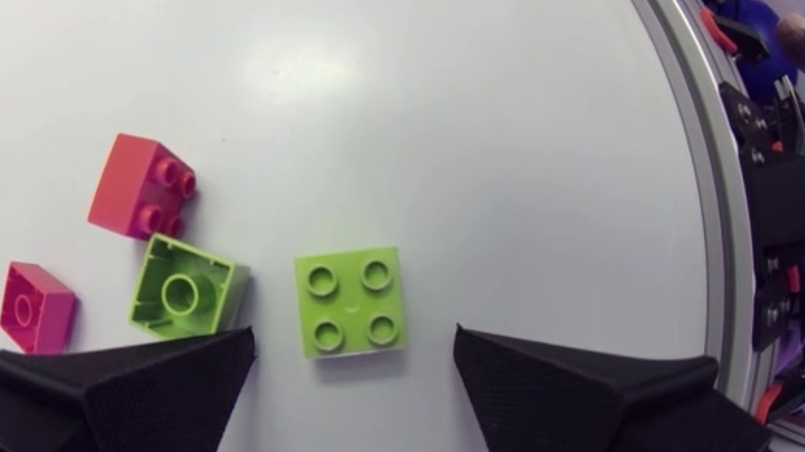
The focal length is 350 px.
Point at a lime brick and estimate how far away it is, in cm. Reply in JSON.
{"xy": [351, 303], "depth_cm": 10.4}
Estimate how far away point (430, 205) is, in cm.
12.7
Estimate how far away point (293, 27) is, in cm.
13.4
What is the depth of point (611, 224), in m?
0.130
